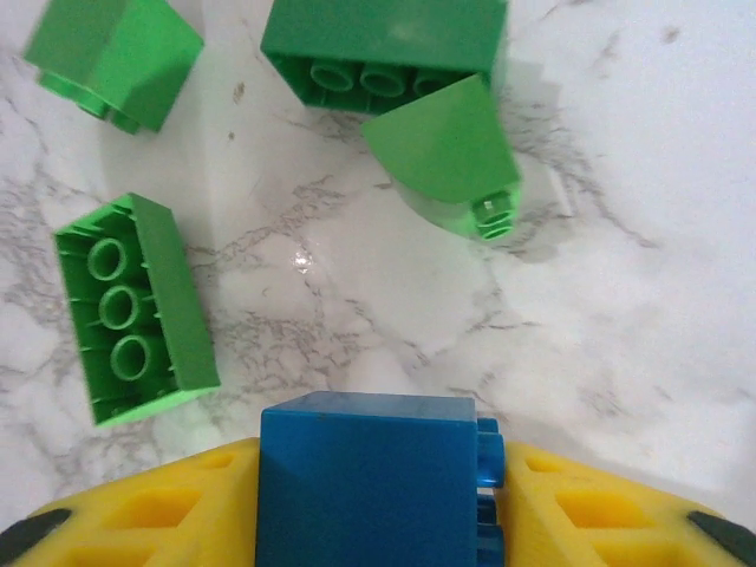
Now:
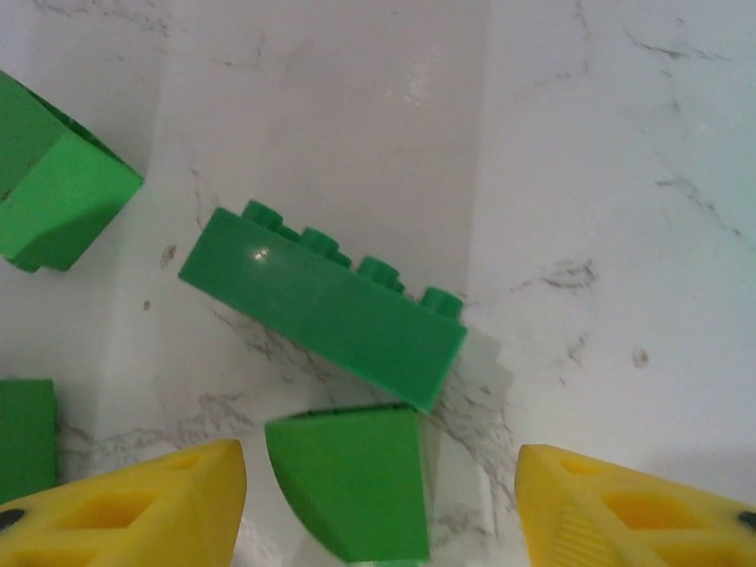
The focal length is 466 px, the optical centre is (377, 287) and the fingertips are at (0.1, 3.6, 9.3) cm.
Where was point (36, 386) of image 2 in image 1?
[160, 209]
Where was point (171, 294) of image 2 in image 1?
[250, 121]
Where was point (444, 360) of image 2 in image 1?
[497, 21]
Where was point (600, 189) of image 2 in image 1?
out of view
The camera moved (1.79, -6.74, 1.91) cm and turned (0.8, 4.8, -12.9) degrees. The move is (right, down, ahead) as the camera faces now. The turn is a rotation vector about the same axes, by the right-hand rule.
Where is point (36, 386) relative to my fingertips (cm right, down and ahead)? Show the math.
Match in image 1: (160, 209)
Lens distortion: small
Without the rotation = (160, 209) rotated by (-0.8, -4.8, 12.9) degrees = (135, 160)
Disparity in y = 160 − 386 = -226 px
Pixels from centre = 160 − 287 = -127 px
Depth = (focal length × move down − pixels from centre × move ahead) ÷ disparity = (466 × (-6.74) − (-127) × 1.91) ÷ (-226) = (-3140.84 − (-242.57)) ÷ (-226) = -2898.27 ÷ (-226) = 12.8 cm
Right of the camera ≈ -9.5 cm
Down from the camera ≈ 2.8 cm
From the fingertips = (right, down, depth) − fingertips = (-9.5, 2.8, 12.8) − (0.1, 3.6, 9.3) = (-9.6, -0.8, 3.5) cm
Between the fingers? no
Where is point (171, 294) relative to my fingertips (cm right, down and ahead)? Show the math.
Match in image 1: (250, 121)
Lens distortion: small
Without the rotation = (250, 121) rotated by (-0.8, -4.8, 12.9) degrees = (249, 96)
Disparity in y = 96 − 294 = -198 px
Pixels from centre = 96 − 287 = -191 px
Depth = (focal length × move down − pixels from centre × move ahead) ÷ disparity = (466 × (-6.74) − (-191) × 1.91) ÷ (-198) = (-3140.84 − (-364.81)) ÷ (-198) = -2776.03 ÷ (-198) = 14.0 cm
Right of the camera = (x − centre x) × depth ÷ focal length = (171 − 377) × 14.0 ÷ 466 = -6.2 cm
Down from the camera = (y − centre y) × depth ÷ focal length = (294 − 287) × 14.0 ÷ 466 = 0.2 cm
From the fingertips = (right, down, depth) − fingertips = (-6.2, 0.2, 14.0) − (0.1, 3.6, 9.3) = (-6.3, -3.4, 4.7) cm
Between the fingers? no
